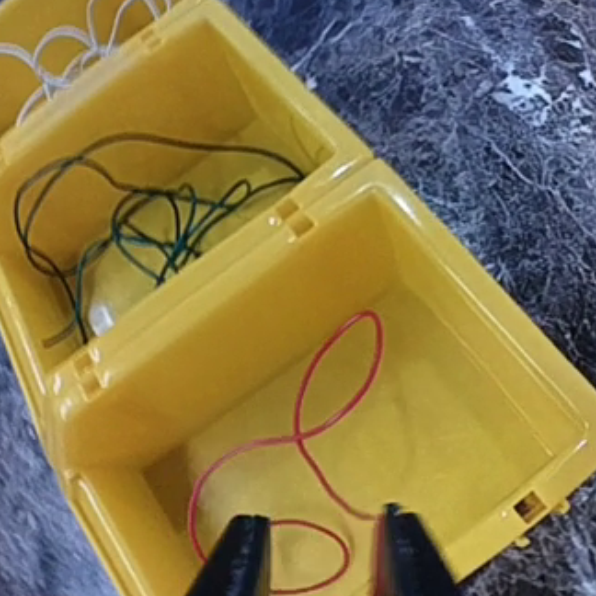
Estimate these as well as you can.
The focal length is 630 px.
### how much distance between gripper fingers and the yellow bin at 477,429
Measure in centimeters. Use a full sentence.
The gap between the jaw tips and the yellow bin at 477,429 is about 15.4 centimeters.

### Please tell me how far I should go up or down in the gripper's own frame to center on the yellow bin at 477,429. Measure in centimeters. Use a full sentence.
The up/down offset of the yellow bin at 477,429 from the tool axis, in the tool frame, is 8.6 centimeters down.

